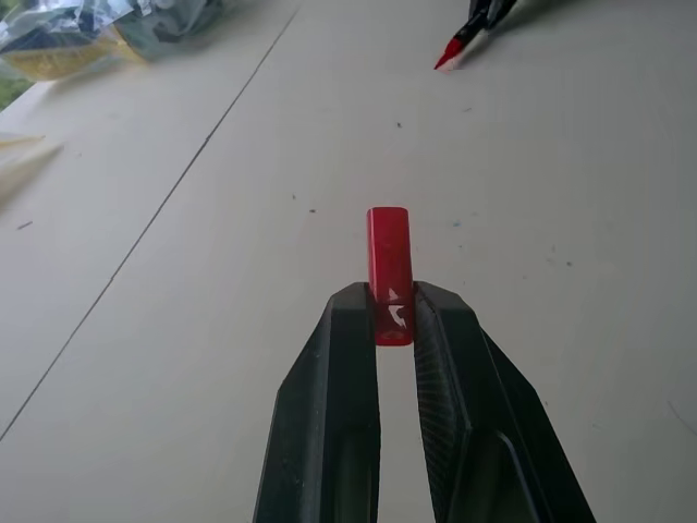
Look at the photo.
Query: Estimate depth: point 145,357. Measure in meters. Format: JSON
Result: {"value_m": 0.204}
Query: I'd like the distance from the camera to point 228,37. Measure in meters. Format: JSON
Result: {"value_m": 0.432}
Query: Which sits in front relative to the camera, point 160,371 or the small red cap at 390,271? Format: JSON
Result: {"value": "small red cap at 390,271"}
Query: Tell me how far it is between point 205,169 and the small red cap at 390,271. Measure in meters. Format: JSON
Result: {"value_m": 0.229}
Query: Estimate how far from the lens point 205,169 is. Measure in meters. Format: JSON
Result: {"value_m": 0.291}
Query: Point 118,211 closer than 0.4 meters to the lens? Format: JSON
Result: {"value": true}
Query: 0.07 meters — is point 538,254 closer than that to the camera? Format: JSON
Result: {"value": false}
